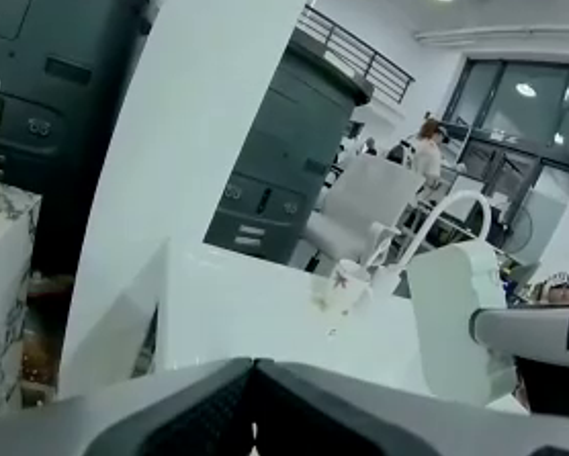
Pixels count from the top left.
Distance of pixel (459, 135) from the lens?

roughly 605.4 centimeters

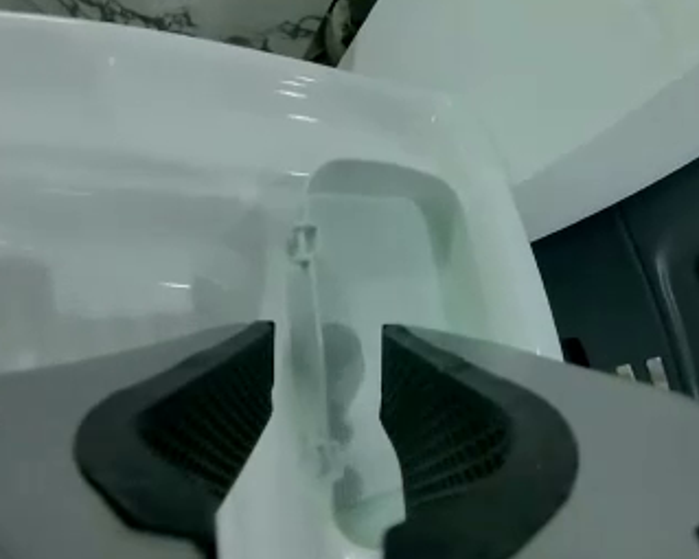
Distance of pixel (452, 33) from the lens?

roughly 16.5 centimeters

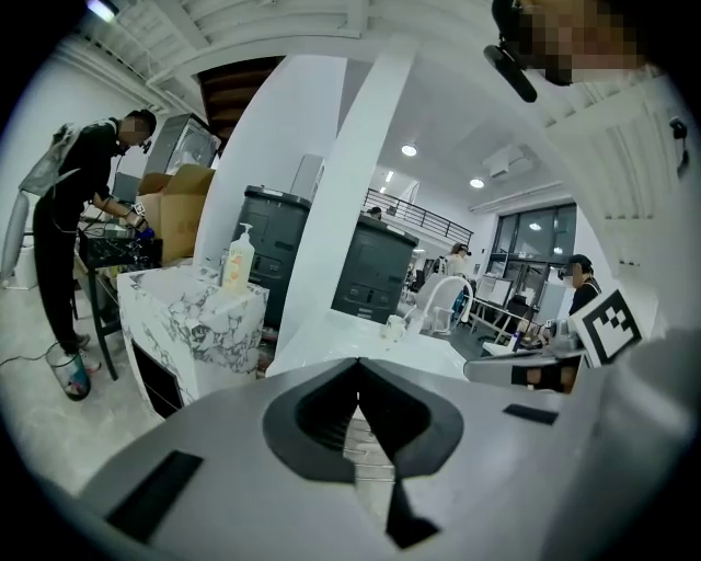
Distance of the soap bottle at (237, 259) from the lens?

roughly 60.8 centimeters

